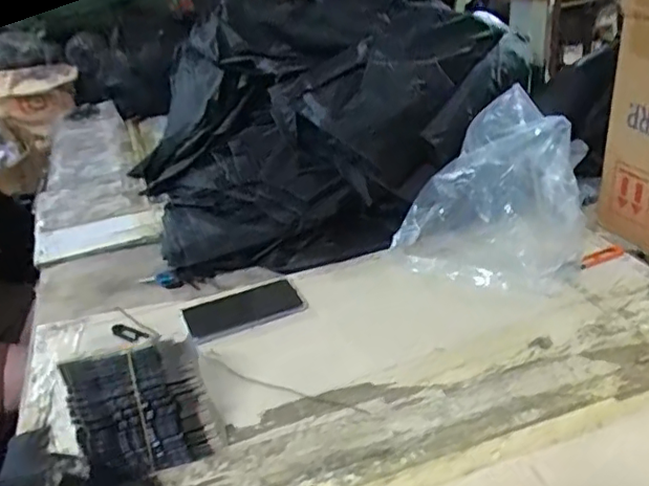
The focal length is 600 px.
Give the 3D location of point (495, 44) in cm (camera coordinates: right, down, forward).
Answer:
(29.1, -33.8, 101.7)

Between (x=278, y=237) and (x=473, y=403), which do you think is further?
(x=278, y=237)

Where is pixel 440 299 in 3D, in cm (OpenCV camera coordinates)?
(15.0, 7.2, 77.2)

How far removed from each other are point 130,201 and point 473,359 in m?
0.765

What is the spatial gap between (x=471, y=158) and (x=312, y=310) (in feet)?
1.075

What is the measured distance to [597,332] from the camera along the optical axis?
0.679 metres

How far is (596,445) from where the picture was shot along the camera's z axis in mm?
550

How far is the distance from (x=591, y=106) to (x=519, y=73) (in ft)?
0.432

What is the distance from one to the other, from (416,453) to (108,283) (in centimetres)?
55.9

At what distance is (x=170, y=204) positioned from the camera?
41.55 inches

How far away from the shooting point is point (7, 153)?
7.568 ft

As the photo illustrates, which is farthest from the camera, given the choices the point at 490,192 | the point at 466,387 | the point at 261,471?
the point at 490,192

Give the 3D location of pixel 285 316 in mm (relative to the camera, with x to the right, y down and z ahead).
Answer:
(-51, 96, 778)

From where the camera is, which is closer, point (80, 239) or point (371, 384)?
point (371, 384)

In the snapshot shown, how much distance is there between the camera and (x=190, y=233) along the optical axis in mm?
929

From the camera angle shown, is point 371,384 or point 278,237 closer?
point 371,384

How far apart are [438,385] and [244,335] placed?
257 mm

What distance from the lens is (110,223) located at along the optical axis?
3.553 ft

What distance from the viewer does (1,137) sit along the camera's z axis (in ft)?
7.330

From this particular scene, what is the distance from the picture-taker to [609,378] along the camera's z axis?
62.0 cm

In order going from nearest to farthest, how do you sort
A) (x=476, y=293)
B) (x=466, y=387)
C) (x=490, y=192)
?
(x=466, y=387)
(x=476, y=293)
(x=490, y=192)

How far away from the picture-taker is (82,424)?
21.82 inches

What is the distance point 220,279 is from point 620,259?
0.554 metres
